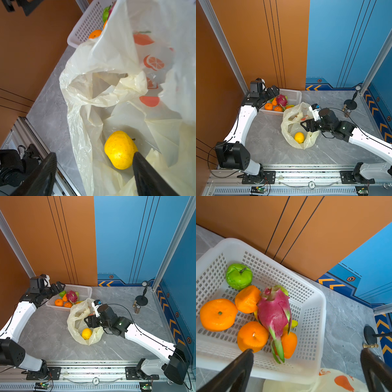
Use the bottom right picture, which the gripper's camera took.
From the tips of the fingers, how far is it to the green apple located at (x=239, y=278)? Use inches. 11.4 in
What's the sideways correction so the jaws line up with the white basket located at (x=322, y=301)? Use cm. right: 5.2 cm
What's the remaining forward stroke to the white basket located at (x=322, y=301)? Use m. 0.284 m
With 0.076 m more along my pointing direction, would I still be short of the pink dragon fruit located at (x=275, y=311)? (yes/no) yes
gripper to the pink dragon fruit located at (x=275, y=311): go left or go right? left
